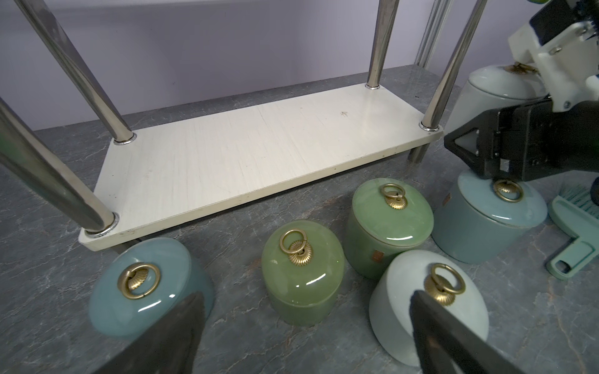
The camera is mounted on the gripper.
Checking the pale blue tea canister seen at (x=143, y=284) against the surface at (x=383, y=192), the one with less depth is the pale blue tea canister seen at (x=143, y=284).
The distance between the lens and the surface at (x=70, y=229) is 30 centimeters.
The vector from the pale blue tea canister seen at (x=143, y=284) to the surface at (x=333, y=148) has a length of 26 centimeters.
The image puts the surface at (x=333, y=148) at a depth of 31 centimeters.
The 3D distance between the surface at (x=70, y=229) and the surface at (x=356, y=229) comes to 39 centimeters.
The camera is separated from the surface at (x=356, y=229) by 22 centimeters.
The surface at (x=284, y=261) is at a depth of 18 centimeters.
